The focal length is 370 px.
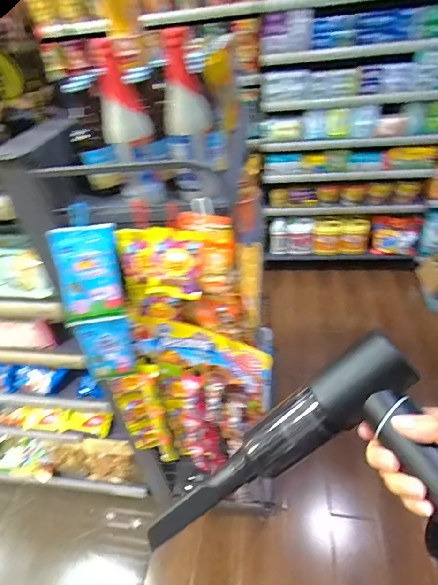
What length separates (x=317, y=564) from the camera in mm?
1212

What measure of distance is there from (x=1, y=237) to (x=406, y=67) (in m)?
1.269

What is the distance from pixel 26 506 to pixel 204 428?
3.274 ft

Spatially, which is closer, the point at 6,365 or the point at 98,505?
the point at 6,365

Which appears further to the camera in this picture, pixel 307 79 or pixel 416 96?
pixel 307 79

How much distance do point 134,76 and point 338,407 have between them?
51.3cm

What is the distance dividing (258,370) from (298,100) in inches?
56.57

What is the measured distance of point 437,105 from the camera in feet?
4.624

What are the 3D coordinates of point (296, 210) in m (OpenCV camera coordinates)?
(0.423, -0.449, 2.017)

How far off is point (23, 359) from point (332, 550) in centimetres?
115.3

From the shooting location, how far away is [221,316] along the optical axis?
0.631m

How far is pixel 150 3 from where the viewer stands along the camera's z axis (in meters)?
1.444

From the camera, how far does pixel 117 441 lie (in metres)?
1.146

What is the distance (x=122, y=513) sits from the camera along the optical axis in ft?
4.773

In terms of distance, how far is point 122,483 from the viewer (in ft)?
4.133

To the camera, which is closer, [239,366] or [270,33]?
[239,366]

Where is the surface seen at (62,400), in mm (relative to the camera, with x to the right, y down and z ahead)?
(-444, 305, 1042)

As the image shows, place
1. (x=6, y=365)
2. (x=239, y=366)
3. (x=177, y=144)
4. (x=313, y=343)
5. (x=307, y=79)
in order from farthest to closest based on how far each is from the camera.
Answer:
(x=313, y=343), (x=307, y=79), (x=6, y=365), (x=239, y=366), (x=177, y=144)

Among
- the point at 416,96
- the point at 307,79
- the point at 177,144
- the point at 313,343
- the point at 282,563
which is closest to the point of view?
the point at 177,144

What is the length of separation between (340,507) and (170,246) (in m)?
1.169

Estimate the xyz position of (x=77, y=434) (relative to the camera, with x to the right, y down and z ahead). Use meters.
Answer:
(-0.453, 0.455, 1.175)

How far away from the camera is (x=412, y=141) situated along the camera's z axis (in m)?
1.626

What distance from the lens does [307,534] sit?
125.2 centimetres
